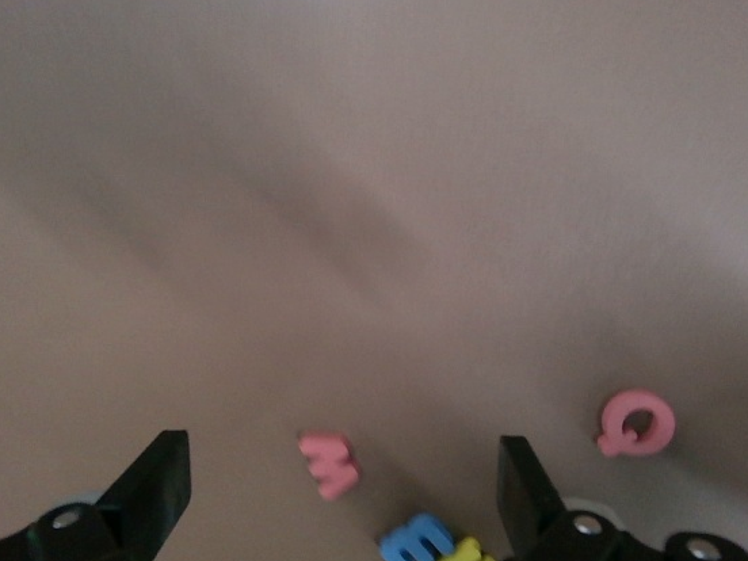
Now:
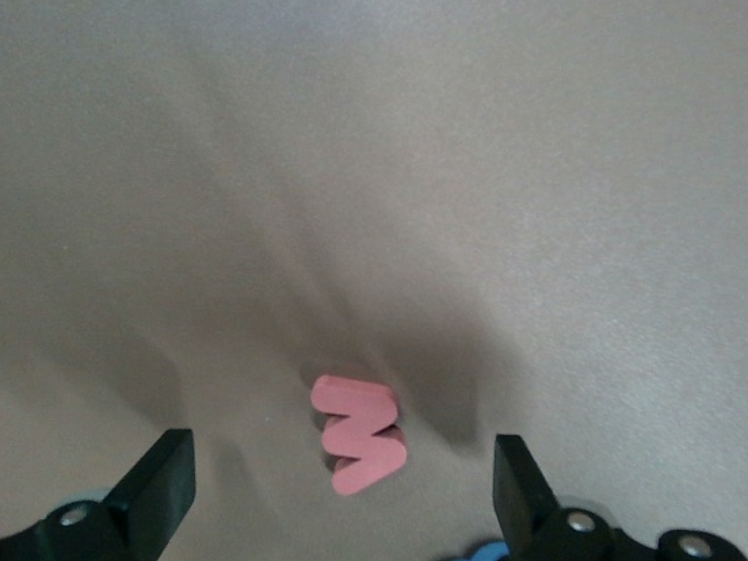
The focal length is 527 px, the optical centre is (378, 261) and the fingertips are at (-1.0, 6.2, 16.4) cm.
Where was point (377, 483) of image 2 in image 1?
[343, 490]
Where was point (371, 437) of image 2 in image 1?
[334, 467]
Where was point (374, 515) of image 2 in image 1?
[345, 508]
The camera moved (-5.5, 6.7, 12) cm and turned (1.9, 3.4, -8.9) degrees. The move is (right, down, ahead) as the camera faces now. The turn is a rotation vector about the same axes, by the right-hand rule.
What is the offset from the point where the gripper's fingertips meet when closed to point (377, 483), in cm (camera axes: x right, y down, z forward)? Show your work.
In image 1: (343, 490)
Lens distortion: small
Corrected for the turn = (343, 490) rotated by (-1.9, -3.4, 8.9) degrees = (273, 502)
Shift in x = 273 - 377 = -104 px
Pixels from centre = 273 - 378 = -105 px
Depth = (focal length * move right - pixels from centre * move ahead) / shift = (527 * (-5.5) - (-105) * 12) / (-104) = (-2898.5 - (-1260)) / (-104) = -1638.5 / (-104) = 15.8 cm
Right of the camera = (x - centre x) * depth / focal length = (377 - 378) * 15.8 / 527 = 0.0 cm
Down from the camera = (y - centre y) * depth / focal length = (483 - 261) * 15.8 / 527 = 6.7 cm
Offset = (right, down, depth) - fingertips = (0.0, 6.7, 15.8) - (-1.0, 6.2, 16.4) = (1.0, 0.5, -0.6) cm
Would closing now pinch that exact spot? yes
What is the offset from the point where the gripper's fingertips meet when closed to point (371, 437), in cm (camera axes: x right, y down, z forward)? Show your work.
In image 1: (334, 467)
Lens distortion: small
Corrected for the turn = (334, 467) rotated by (-1.9, -3.4, 8.9) degrees = (268, 477)
Shift in x = 268 - 371 = -103 px
Pixels from centre = 268 - 378 = -110 px
Depth = (focal length * move right - pixels from centre * move ahead) / shift = (527 * (-5.5) - (-110) * 12) / (-103) = (-2898.5 - (-1320)) / (-103) = -1578.5 / (-103) = 15.3 cm
Right of the camera = (x - centre x) * depth / focal length = (371 - 378) * 15.3 / 527 = -0.2 cm
Down from the camera = (y - centre y) * depth / focal length = (437 - 261) * 15.3 / 527 = 5.1 cm
Offset = (right, down, depth) - fingertips = (-0.2, 5.1, 15.3) - (-1.0, 6.2, 16.4) = (0.8, -1.1, -1.1) cm
Would closing now pinch that exact spot? maybe
